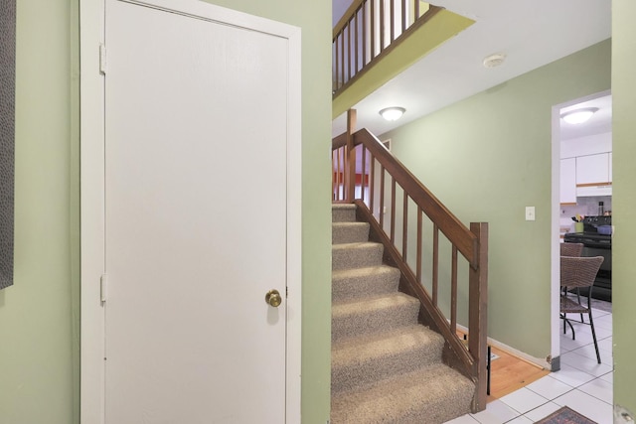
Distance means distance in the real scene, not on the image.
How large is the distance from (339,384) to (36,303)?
1.51 m

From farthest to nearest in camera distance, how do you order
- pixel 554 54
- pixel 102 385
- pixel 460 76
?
pixel 460 76
pixel 554 54
pixel 102 385

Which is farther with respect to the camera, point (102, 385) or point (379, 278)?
point (379, 278)

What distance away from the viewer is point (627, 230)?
62 cm

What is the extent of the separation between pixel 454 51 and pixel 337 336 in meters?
2.30

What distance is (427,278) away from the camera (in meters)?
3.31

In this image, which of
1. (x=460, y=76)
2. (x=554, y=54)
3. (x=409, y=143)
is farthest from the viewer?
(x=409, y=143)

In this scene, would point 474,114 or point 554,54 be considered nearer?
point 554,54

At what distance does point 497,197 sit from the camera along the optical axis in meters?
2.57

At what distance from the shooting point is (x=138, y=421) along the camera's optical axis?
953mm

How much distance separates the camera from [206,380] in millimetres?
1022

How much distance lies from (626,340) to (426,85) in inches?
99.1

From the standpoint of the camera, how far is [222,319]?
3.40 feet

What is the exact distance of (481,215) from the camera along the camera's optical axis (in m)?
2.74

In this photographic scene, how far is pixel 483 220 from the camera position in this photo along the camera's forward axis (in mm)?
2721

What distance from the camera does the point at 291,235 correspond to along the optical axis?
1.12 m

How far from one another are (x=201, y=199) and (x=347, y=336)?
149 centimetres

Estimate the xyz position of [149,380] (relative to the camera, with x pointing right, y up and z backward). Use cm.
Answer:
(-60, -60, -96)

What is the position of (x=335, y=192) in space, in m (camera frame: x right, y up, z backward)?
(0.26, 0.29, -3.95)

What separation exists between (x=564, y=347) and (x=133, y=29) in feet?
12.7

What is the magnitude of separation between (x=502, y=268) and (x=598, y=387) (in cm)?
99

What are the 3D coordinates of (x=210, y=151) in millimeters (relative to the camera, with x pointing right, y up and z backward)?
(-406, 228, -1011)

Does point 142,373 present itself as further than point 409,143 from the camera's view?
No
